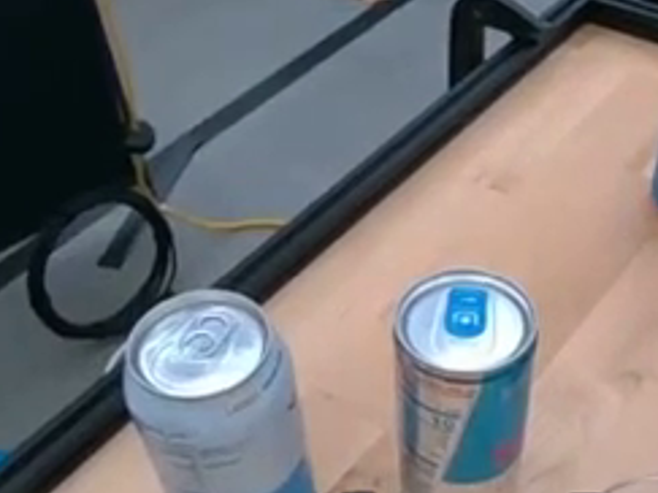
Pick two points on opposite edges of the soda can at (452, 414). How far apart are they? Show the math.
Actual size ≈ 4.9 cm
Opposite edges: (399, 414), (526, 414)
Size in pixels = 526 - 399 = 127 px
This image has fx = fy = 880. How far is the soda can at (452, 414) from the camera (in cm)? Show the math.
Distance from the camera = focal length × actual size / size in pixels = 880 × 4.9 / 127 = 34.0 cm
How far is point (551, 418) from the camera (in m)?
0.457
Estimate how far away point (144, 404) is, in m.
0.319
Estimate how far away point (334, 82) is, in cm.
229.0
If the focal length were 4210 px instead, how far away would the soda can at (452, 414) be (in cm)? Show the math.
Distance from the camera = focal length × actual size / size in pixels = 4210 × 4.9 / 127 = 162.4 cm
